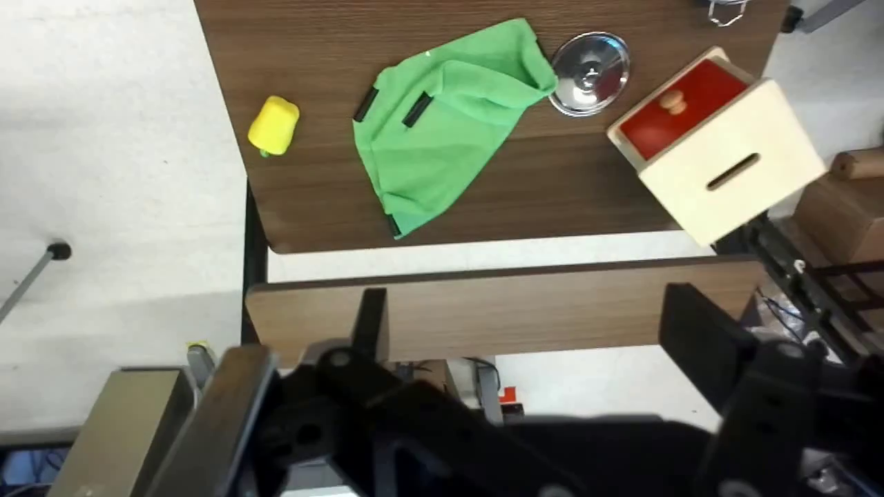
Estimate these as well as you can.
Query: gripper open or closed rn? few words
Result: Open, jaws apart
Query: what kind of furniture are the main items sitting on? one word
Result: Table
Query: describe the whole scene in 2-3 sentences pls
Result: The camera looks down at a dark brown wood-grain tabletop holding a yellow toy pepper, a crumpled green cloth, a shiny round metal lid and a pale wooden box with a red panel. Below the table edge there is a lighter wood-look board and a pale floor, with some boxes and cables off to the right. Black gripper parts fill the bottom of the frame.
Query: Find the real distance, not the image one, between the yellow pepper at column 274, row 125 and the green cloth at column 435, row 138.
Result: around 17.9cm
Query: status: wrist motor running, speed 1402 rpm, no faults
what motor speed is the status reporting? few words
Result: 1402 rpm
